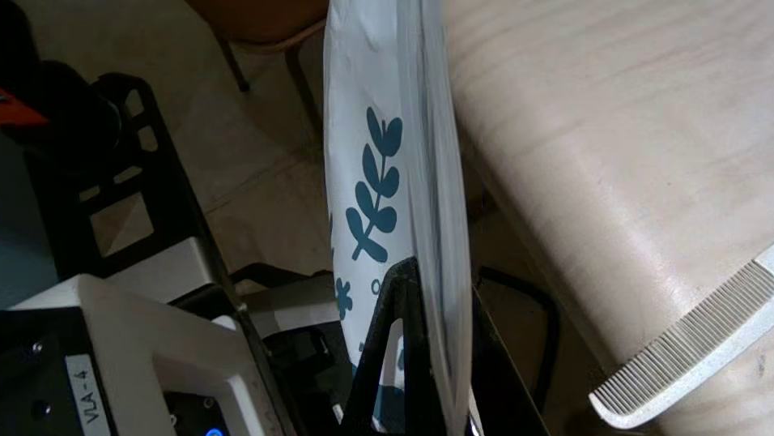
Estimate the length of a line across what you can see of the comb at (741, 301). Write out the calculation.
Real size ≈ 2.9 cm
Opposite edges: (724, 281), (766, 332)
Apparent size = √((766 − 724)² + (332 − 281)²) = 66 px
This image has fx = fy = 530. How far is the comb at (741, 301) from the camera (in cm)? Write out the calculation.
Distance = focal length × real size ÷ apparent size = 530 × 2.9 ÷ 66 = 23.3 cm
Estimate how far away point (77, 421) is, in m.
0.221
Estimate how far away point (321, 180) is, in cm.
117.9
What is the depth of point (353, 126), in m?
0.138
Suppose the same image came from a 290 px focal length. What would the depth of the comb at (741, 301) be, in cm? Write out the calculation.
Distance = focal length × real size ÷ apparent size = 290 × 2.9 ÷ 66 = 12.7 cm
